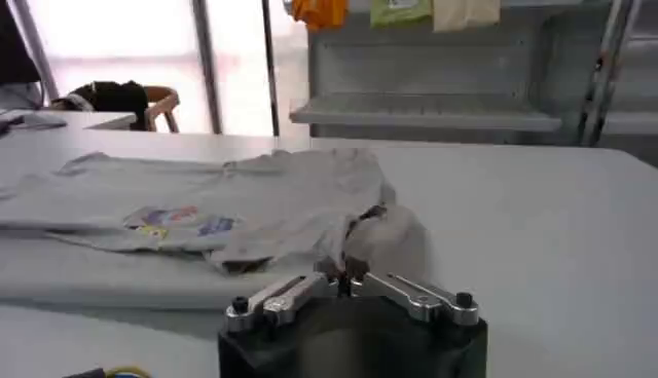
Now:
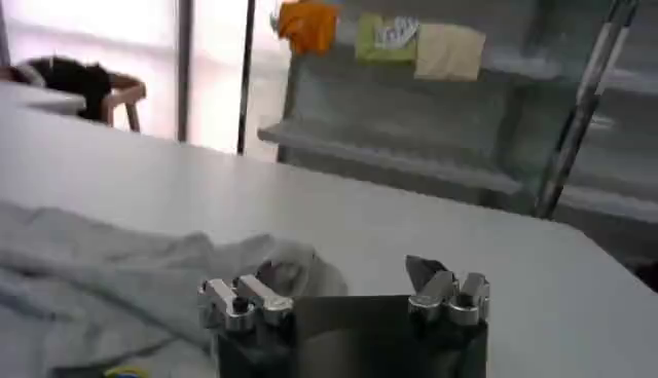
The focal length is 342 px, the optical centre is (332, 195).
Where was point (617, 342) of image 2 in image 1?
out of view
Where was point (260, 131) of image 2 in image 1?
[291, 114]
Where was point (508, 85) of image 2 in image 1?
[533, 20]
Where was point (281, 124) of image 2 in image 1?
[309, 103]
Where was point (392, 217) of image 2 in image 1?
[432, 167]
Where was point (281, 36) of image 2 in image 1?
[296, 19]
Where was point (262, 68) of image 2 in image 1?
[282, 53]
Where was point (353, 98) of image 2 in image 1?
[374, 65]
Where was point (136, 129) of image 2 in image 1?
[175, 132]
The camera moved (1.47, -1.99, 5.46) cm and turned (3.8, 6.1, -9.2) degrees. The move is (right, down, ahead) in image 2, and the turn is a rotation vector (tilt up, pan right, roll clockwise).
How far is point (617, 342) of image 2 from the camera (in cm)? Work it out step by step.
Same point in image 1: out of view, so can't triangulate
Depth ≈ 31.8 cm
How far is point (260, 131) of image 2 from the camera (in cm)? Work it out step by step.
Same point in image 1: (291, 114)
Lens distortion: small
Corrected for the turn = (291, 114) rotated by (-3.8, -6.1, 9.2) degrees = (266, 128)
Disparity in x = 266 − 260 = 6 px, too small to triangulate
Depth ≈ 121.9 cm
